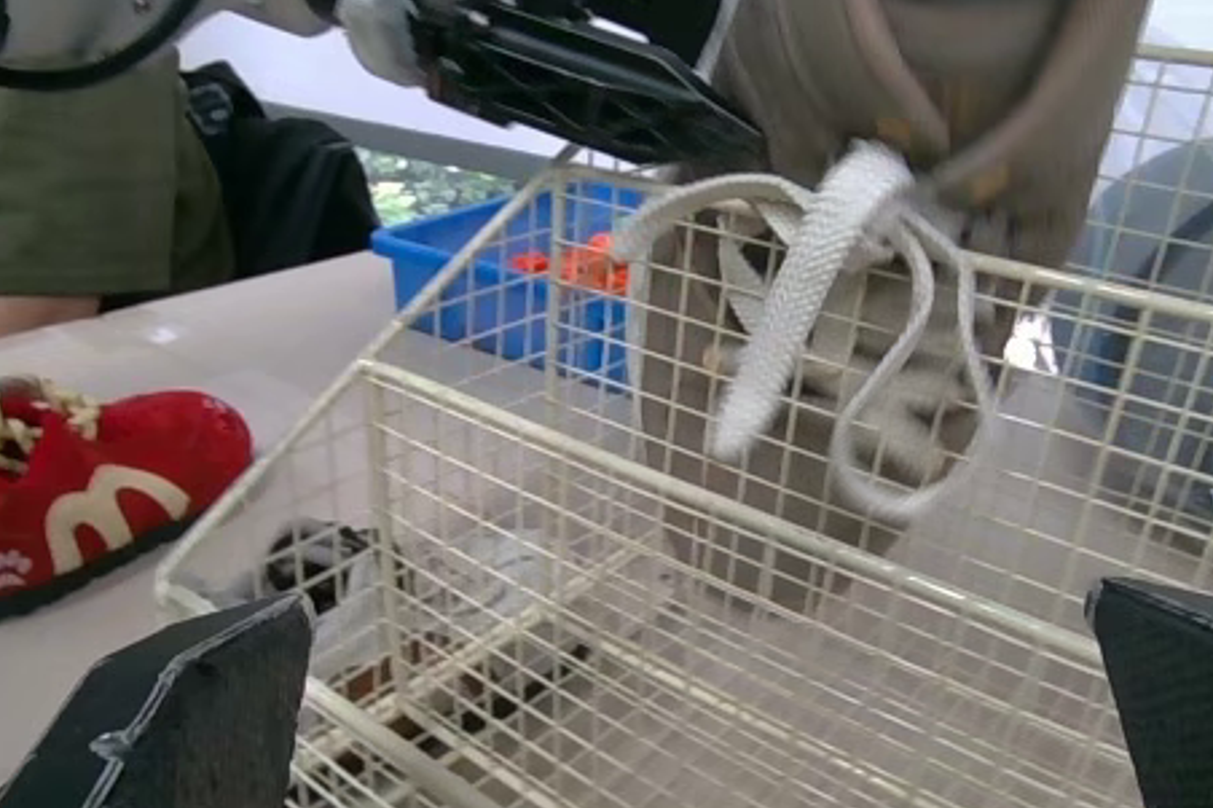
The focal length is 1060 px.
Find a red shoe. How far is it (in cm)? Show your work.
Position in the image: (46, 489)
Opposite edges: (16, 378), (111, 568)
Size in the image = √((111 − 16)² + (568 − 378)²) = 212 px
True size ≈ 8.2 cm
Distance from the camera = focal length × true size ÷ size in the image = 1060 × 8.2 ÷ 212 = 41.0 cm
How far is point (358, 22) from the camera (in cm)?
26.9
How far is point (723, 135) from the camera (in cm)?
24.4
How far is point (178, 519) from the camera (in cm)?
43.0
